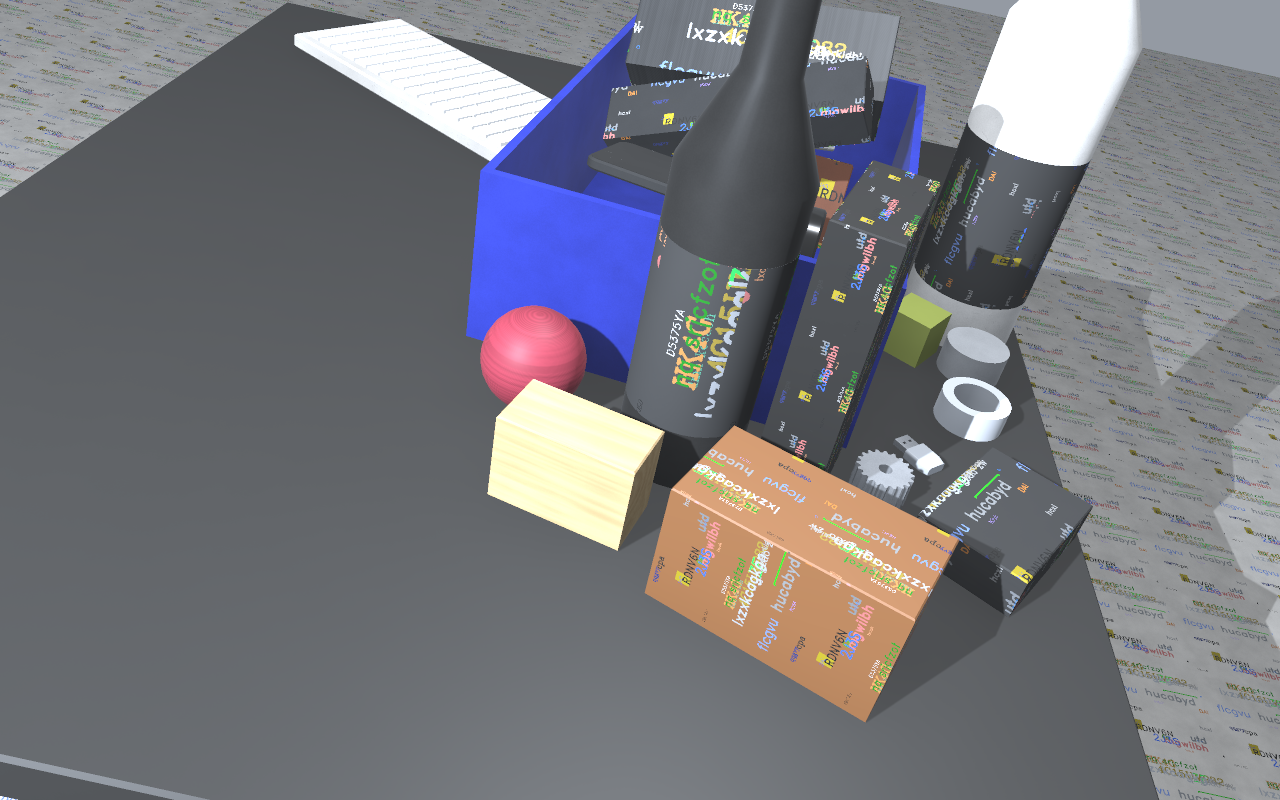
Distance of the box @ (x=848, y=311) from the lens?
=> 20.1 in.
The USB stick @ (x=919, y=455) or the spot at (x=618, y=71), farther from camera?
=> The spot at (x=618, y=71).
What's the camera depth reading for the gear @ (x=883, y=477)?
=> 24.4 in.
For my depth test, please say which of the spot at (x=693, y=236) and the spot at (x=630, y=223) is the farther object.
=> The spot at (x=630, y=223).
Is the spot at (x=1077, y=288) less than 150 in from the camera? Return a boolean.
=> True
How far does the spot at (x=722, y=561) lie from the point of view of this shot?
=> 19.6 in.
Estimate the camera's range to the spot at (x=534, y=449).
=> 21.4 in.
